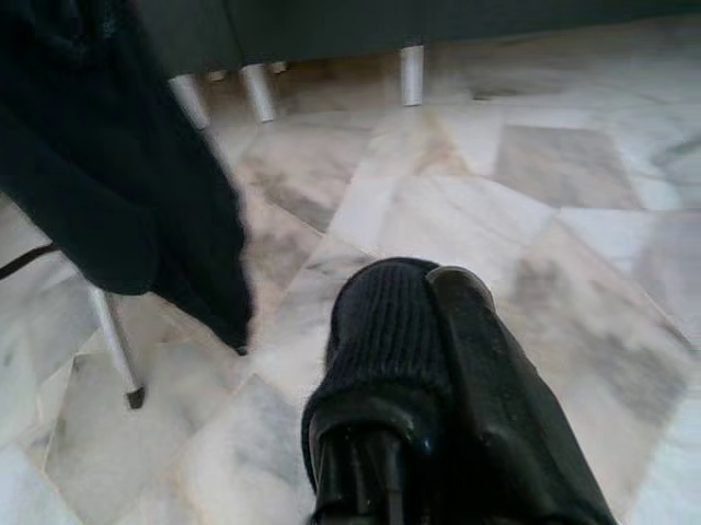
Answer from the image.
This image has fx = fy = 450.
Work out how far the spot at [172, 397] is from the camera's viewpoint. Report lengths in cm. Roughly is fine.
79
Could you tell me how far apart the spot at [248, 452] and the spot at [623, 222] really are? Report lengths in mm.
826
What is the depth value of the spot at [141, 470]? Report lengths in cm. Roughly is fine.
72
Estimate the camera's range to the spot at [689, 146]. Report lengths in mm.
937
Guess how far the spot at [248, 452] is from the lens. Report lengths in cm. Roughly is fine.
71
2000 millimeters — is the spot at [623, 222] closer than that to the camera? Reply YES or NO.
YES
